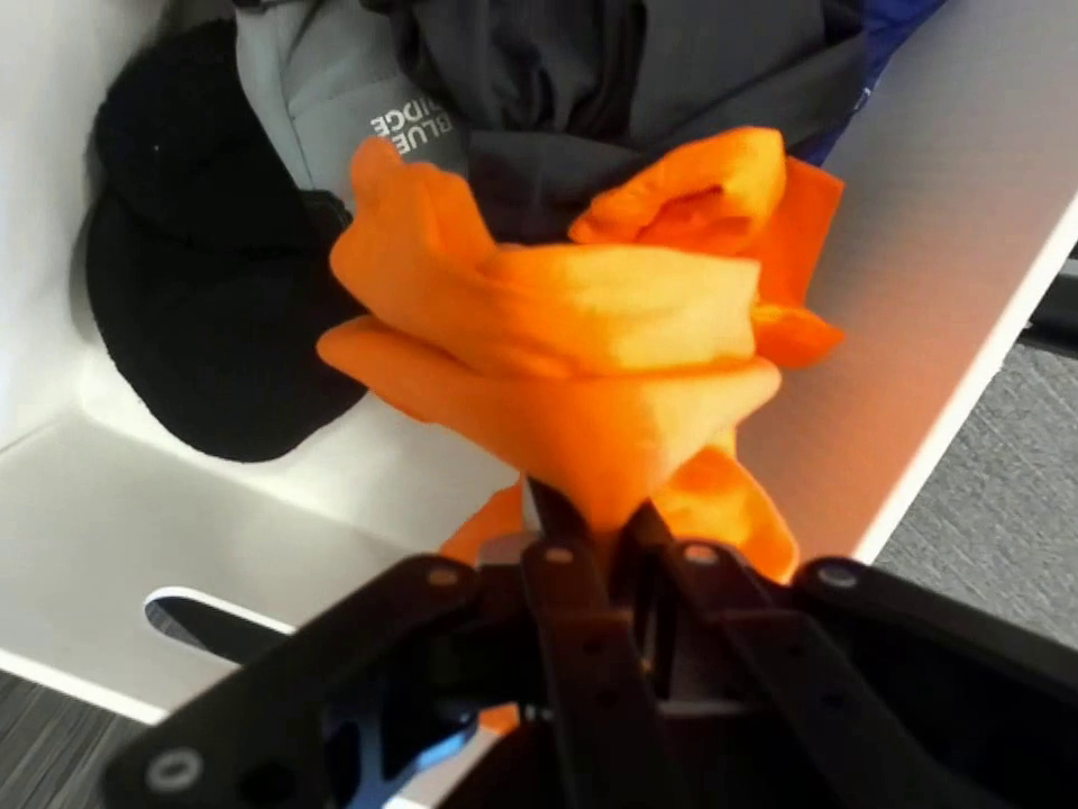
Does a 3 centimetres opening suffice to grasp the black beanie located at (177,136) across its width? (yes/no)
no
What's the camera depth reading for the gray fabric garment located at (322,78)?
The depth is 29.0 centimetres.
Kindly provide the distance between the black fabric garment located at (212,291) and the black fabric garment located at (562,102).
Close to 15.5 centimetres.
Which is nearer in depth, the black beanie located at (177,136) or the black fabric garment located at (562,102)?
The closer one is the black fabric garment.
